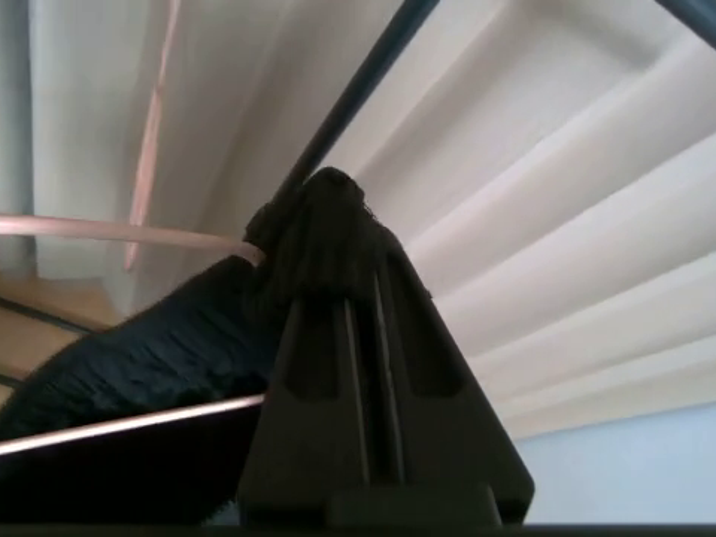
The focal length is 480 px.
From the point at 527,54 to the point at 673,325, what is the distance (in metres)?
0.574

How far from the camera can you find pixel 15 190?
0.791 m

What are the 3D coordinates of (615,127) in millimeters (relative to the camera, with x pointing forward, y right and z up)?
(557, 285, 157)

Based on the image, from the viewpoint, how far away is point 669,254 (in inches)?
27.60

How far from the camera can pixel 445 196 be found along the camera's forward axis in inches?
28.22

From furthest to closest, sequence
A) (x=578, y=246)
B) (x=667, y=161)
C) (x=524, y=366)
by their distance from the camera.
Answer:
(x=524, y=366) → (x=578, y=246) → (x=667, y=161)

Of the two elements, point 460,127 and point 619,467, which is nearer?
point 460,127

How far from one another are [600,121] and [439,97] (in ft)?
0.588

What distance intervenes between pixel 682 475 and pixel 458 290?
64.1 cm

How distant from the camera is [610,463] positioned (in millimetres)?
1188

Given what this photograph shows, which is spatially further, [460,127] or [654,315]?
[654,315]

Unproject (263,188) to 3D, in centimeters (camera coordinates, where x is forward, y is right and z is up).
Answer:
(76.5, -15.4, 12.8)

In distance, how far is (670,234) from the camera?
0.673 meters

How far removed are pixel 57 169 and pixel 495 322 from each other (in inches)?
33.48

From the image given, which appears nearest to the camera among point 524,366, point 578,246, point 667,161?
point 667,161

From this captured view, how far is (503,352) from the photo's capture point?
3.464 feet

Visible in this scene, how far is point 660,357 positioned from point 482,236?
453 mm

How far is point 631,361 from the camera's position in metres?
0.965

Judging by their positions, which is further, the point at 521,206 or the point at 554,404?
the point at 554,404

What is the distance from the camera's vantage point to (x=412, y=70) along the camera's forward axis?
560 mm

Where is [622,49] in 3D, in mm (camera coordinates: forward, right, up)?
(482, 254, 211)

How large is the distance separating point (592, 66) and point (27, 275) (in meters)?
1.239

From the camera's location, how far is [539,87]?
538mm
